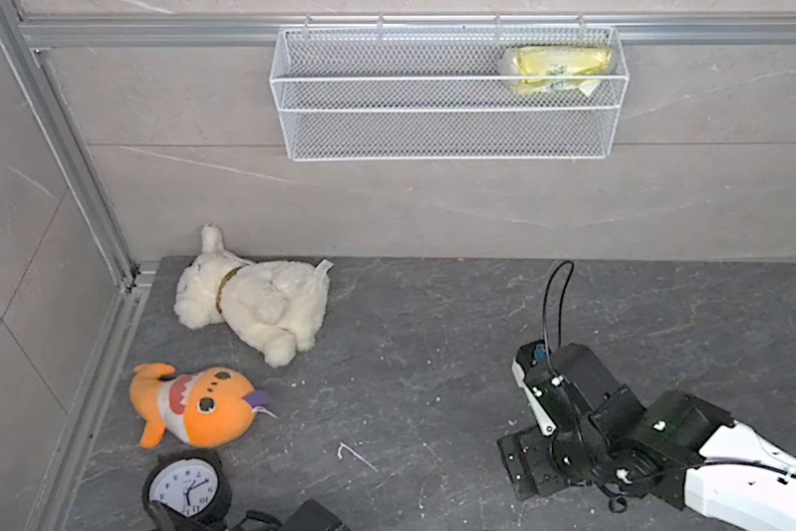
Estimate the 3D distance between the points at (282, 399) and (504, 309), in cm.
38.2
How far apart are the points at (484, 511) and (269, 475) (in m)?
0.294
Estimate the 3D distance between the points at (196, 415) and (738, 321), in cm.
83.9
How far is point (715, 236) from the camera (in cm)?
121.8
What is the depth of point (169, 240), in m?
1.203
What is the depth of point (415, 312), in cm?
118.0
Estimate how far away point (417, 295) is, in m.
1.197
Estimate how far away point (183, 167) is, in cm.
111.3
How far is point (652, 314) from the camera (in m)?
1.161
